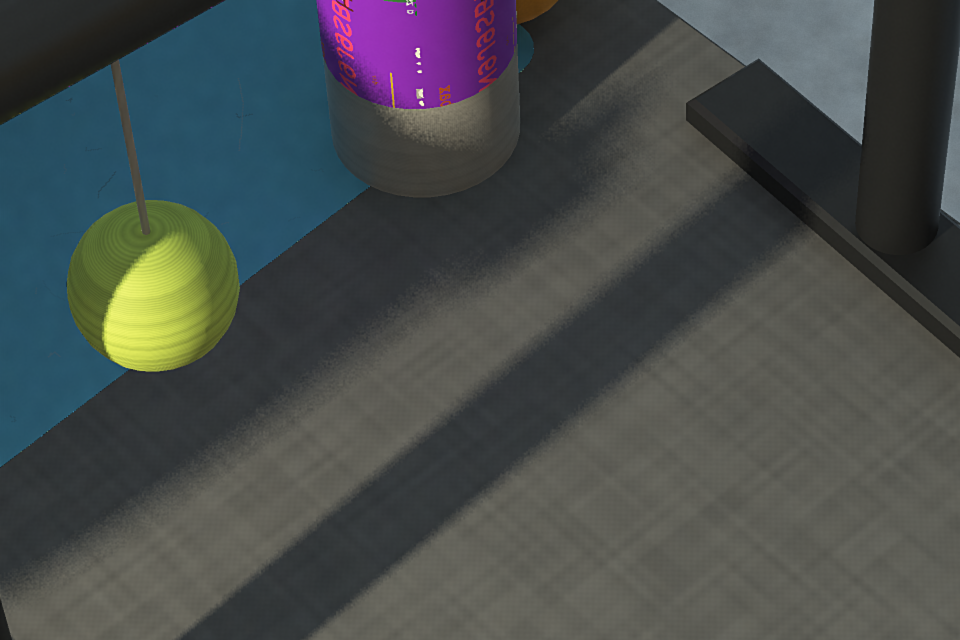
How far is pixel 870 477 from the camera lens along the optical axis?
34.56 inches

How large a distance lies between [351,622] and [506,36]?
18.8cm

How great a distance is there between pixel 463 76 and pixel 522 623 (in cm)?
17.0

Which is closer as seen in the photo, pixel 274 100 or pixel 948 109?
pixel 948 109

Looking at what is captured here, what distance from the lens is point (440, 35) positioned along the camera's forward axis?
0.898 m

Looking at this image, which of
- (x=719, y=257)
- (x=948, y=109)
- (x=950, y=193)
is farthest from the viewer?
(x=950, y=193)

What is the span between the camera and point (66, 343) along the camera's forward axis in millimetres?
920

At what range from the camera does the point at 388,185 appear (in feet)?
3.119

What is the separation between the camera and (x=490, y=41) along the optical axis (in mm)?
913

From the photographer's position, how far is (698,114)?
95.7 cm

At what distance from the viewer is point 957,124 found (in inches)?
86.89

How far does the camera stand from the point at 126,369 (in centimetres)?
91.3

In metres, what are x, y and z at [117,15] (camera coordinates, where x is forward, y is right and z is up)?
(0.627, -0.074, 0.062)

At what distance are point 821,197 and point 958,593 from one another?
141 mm

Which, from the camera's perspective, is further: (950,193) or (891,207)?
(950,193)

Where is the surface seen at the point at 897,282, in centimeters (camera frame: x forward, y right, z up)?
(91.0, 12.4, 1.1)

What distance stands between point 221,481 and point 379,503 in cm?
4.7
